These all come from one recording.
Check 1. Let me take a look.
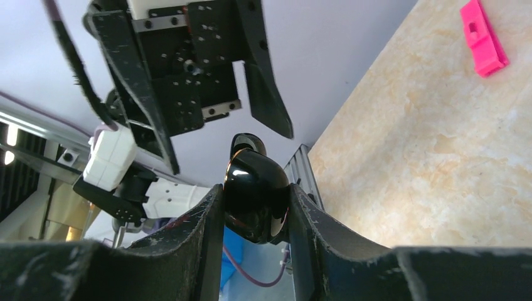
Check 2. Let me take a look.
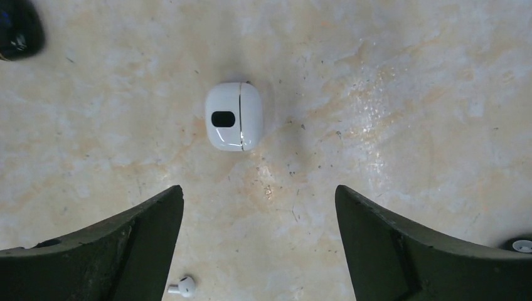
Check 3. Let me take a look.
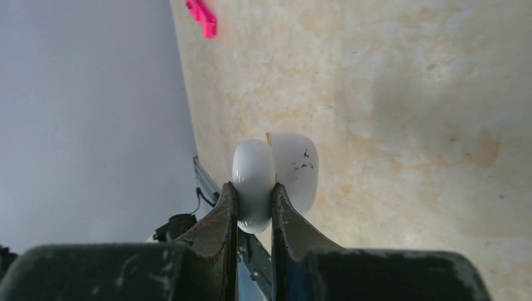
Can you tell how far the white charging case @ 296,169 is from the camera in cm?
15.3 cm

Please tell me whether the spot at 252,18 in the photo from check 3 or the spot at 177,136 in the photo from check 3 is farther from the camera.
the spot at 177,136 in the photo from check 3

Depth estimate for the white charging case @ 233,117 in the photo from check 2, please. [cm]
20.4 cm

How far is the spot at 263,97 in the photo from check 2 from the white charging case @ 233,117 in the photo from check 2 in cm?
3.4 cm

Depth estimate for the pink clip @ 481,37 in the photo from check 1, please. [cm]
36.0 cm

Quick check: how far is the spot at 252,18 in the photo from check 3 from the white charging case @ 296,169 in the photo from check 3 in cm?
22.1 cm

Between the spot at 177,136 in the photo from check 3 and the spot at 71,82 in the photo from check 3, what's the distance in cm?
28.5 cm

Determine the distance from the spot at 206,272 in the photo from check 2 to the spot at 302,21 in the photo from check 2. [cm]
24.2 cm

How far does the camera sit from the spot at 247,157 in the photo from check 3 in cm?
13.3 cm

